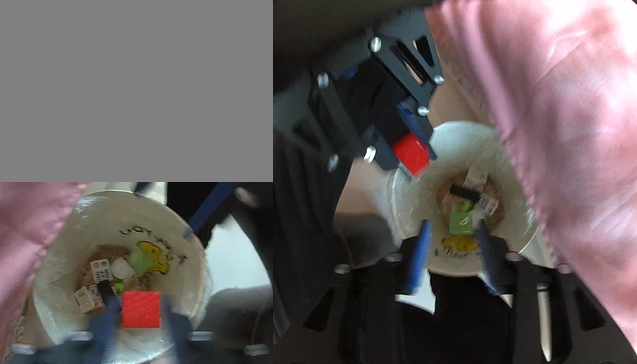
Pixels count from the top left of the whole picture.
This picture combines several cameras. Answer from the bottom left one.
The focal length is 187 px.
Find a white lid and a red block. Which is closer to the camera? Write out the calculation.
White lid: pixel (121, 268), depth ≈ 46.0 cm
Red block: pixel (141, 309), depth ≈ 8.6 cm
Depths: 8.6 < 46.0
Closer to the camera: red block
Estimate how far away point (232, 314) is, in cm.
39.9
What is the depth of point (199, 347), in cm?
6.9
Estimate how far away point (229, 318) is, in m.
0.405
